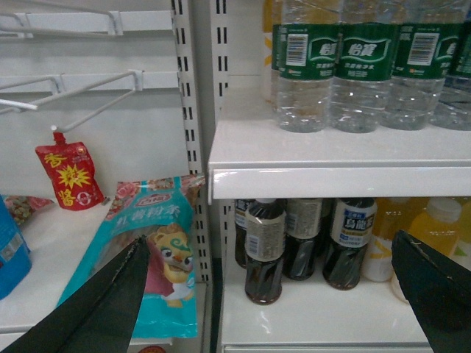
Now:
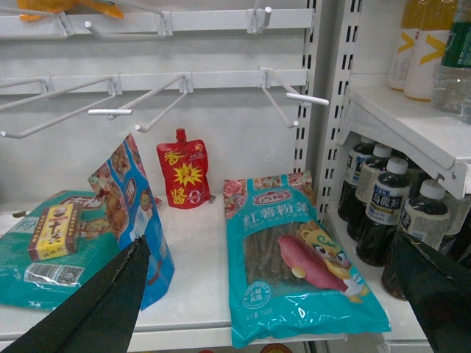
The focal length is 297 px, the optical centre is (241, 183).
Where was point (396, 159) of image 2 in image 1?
hidden
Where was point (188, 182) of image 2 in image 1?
[75, 184]
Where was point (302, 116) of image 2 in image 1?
[189, 118]
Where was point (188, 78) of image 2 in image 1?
[58, 80]
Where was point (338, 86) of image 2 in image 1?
[218, 87]
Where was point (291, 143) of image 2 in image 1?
[181, 145]
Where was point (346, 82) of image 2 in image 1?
[226, 84]
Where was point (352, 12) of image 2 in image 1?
[218, 13]
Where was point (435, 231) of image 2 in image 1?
[266, 235]
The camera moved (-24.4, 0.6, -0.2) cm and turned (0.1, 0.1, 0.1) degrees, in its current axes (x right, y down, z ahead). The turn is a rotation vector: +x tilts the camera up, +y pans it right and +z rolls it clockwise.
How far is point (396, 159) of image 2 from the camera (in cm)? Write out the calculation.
Match in image 1: hidden, so can't triangulate
Estimated depth ≈ 49.2 cm
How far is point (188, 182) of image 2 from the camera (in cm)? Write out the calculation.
Match in image 1: (75, 184)
Lens distortion: small
Without the rotation = (75, 184) rotated by (-0.1, -0.1, -0.1) degrees = (74, 185)
Parallax in x = 74 - 188 = -114 px
Pixels from centre = 74 - 241 = -167 px
Depth = (focal length × move right - pixels from centre × move ahead) / parallax = (297 × (-24.4) - (-167) × (-0.2)) / (-114) = (-7246.8 - 33.4) / (-114) = -7280.2 / (-114) = 63.9 cm
